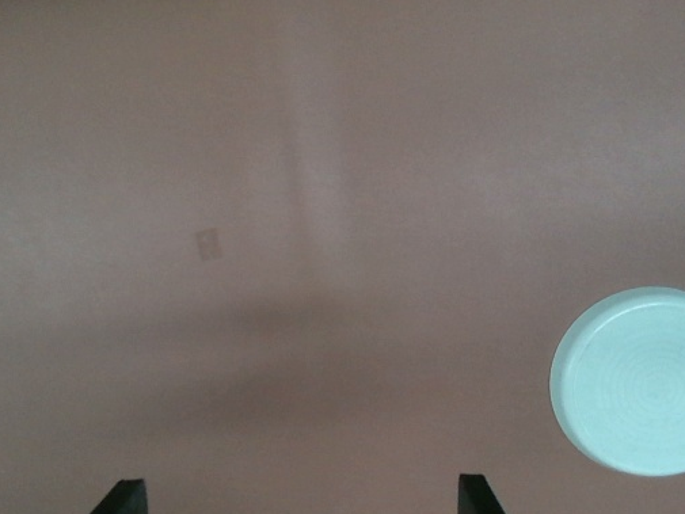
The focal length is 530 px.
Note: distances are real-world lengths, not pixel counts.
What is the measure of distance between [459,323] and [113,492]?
1.328 ft

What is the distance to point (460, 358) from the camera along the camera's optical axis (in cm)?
50.4

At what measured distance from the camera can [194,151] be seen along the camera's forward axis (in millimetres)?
520

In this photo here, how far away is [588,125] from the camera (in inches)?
19.16

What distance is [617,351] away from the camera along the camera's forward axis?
482 millimetres

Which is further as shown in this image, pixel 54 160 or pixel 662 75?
pixel 54 160

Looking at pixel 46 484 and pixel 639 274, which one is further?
pixel 46 484

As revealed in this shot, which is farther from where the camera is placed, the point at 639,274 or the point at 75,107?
the point at 75,107

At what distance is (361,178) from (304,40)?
0.141 metres

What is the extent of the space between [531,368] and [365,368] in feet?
0.521

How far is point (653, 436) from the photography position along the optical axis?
484mm

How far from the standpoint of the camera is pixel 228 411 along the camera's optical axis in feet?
1.727

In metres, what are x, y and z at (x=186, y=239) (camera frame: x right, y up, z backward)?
(-0.155, 0.017, -0.524)

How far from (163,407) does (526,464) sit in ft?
1.214

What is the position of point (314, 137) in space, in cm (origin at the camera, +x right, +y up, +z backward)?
(-2.7, 11.3, -50.9)

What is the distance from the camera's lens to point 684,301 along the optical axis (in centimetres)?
47.2

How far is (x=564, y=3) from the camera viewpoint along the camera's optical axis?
485 millimetres

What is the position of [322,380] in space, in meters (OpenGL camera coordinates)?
(-0.020, -0.123, -0.517)

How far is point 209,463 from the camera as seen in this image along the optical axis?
0.531 meters

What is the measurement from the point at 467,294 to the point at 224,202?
9.91 inches

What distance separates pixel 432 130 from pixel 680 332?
29.3 cm
